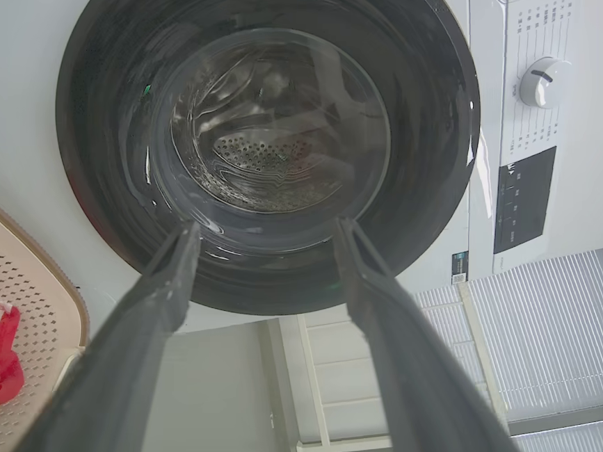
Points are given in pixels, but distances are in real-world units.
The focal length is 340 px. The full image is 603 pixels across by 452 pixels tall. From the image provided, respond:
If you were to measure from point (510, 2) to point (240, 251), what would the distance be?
0.45 metres

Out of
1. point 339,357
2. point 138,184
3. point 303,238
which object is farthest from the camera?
point 339,357

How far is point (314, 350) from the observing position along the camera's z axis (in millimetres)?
1917

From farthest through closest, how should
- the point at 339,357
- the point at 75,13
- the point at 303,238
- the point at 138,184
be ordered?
1. the point at 339,357
2. the point at 303,238
3. the point at 138,184
4. the point at 75,13

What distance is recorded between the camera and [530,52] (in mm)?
392

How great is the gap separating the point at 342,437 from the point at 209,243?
1.66m

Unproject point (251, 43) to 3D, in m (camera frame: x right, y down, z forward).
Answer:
(-0.057, -0.208, 0.375)

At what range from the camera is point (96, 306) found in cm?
58.9

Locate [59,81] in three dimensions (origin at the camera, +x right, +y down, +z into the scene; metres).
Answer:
(-0.264, -0.157, 0.340)

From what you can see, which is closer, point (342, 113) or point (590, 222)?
point (342, 113)

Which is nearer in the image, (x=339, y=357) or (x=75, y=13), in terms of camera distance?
(x=75, y=13)

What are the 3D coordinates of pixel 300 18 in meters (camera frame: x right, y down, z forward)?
(-0.002, -0.217, 0.345)

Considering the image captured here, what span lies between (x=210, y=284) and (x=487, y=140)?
0.43 metres

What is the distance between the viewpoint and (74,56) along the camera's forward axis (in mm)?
326

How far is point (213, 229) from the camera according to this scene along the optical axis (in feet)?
1.68

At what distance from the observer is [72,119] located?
365mm

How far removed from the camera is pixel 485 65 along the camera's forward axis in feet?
1.29

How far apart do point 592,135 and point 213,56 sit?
51.5 cm

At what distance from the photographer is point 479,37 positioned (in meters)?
0.38

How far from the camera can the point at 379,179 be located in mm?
457

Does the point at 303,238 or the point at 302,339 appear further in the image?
the point at 302,339

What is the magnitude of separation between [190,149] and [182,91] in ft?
0.30

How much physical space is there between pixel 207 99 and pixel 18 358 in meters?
0.48
